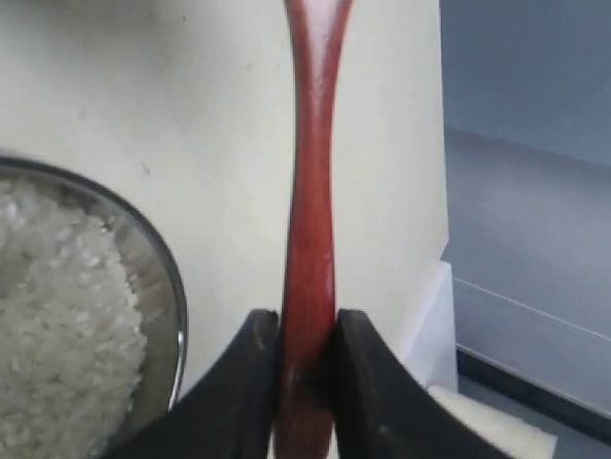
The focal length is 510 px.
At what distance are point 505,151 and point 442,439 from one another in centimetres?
104.0

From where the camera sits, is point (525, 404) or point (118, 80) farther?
point (525, 404)

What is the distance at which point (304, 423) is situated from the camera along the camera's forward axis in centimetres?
10.6

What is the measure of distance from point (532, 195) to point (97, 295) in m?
1.114

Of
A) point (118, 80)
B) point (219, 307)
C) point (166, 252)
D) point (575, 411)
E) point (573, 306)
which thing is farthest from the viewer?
point (575, 411)

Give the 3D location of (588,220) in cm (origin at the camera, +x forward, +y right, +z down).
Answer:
(108.1, 60.1, -1.9)

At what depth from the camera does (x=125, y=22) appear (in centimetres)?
17.7

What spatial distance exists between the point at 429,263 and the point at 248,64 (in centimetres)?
49.1

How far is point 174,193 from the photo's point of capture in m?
0.226

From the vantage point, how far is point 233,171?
0.256 metres

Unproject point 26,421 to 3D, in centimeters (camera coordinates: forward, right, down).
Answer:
(13.6, -7.2, 4.9)

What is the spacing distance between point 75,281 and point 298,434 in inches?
2.69

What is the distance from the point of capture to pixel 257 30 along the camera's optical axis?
237 millimetres

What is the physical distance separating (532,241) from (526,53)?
647mm

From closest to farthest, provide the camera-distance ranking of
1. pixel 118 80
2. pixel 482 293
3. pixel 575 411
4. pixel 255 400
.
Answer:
pixel 255 400 < pixel 118 80 < pixel 482 293 < pixel 575 411

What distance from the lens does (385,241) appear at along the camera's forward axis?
1.615 feet

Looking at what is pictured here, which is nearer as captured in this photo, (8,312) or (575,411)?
(8,312)

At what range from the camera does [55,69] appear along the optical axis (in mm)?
162

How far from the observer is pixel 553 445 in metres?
0.752

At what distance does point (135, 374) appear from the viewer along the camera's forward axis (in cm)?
15.8

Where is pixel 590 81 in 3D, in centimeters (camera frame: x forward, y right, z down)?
(71.2, 40.2, -20.9)

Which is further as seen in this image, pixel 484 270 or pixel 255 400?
pixel 484 270

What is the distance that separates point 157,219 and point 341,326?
0.138m
